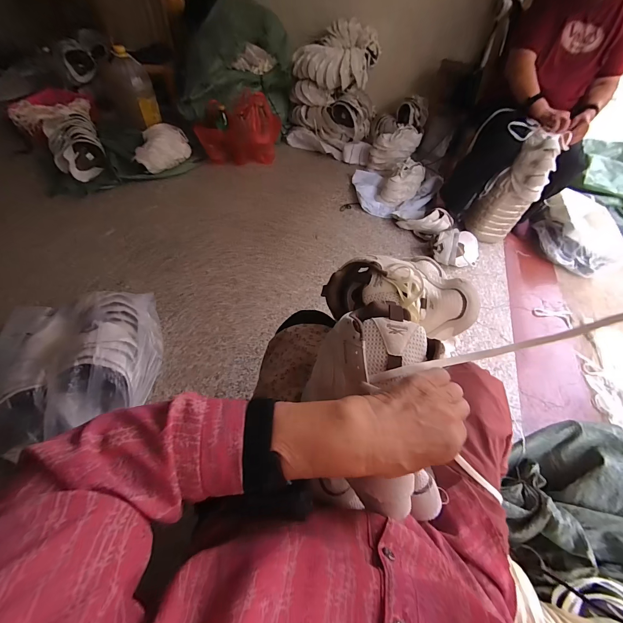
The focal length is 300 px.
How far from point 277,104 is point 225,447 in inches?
76.67

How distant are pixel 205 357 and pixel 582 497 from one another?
0.98m

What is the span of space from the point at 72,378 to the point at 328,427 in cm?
69.0

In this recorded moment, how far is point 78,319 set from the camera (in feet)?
2.60

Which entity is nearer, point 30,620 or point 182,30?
point 30,620

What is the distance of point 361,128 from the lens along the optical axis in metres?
1.81

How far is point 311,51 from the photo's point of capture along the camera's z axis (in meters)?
1.55

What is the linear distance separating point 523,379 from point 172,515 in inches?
44.39

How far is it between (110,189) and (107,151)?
0.24 meters

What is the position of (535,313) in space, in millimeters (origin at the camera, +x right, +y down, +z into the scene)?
(873, 8, 1183)

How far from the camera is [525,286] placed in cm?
125.5

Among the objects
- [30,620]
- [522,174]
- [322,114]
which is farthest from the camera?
[322,114]

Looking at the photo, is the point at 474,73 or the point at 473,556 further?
the point at 474,73

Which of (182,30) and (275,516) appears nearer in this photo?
(275,516)

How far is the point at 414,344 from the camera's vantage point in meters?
0.33

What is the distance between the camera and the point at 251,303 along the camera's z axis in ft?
3.54

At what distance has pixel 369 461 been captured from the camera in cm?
23.0

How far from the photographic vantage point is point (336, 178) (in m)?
1.60

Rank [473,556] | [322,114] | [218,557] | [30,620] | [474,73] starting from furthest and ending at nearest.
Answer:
[322,114], [474,73], [473,556], [218,557], [30,620]

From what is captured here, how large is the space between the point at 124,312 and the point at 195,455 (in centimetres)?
73.8

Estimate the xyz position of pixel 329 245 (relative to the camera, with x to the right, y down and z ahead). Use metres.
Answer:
(0.078, -0.280, 1.292)

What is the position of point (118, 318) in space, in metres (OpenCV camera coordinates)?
(-0.500, 0.018, 0.783)

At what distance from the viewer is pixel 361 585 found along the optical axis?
0.22 meters
